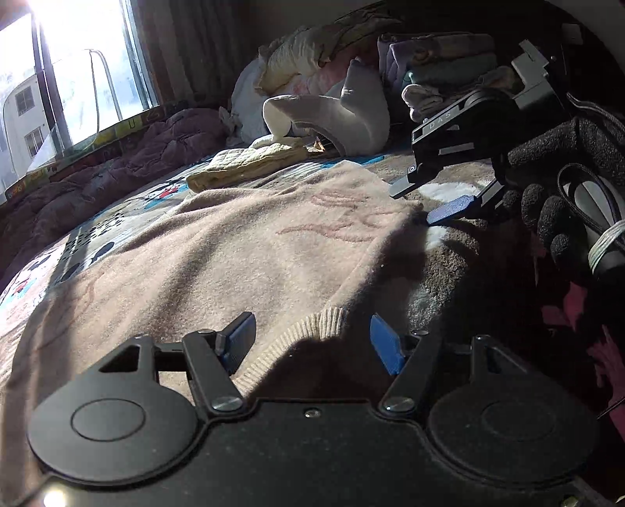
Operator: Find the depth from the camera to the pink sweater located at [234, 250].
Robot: 287 mm
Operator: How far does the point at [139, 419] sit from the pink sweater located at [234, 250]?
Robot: 246 mm
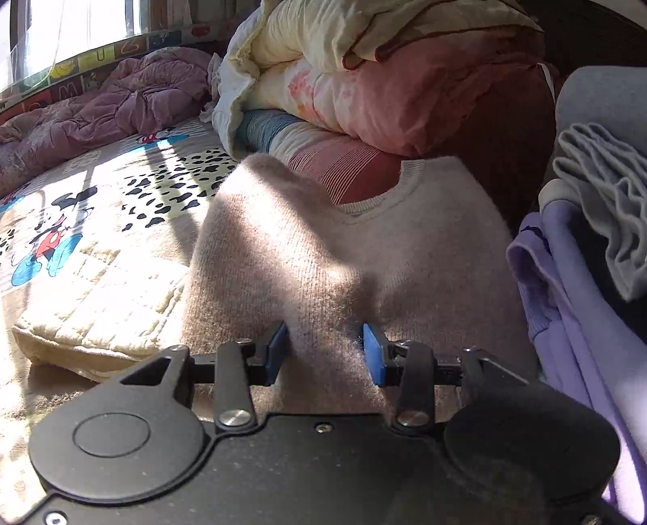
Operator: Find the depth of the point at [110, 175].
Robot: 596 mm
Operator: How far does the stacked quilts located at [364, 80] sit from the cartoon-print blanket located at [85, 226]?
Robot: 532 mm
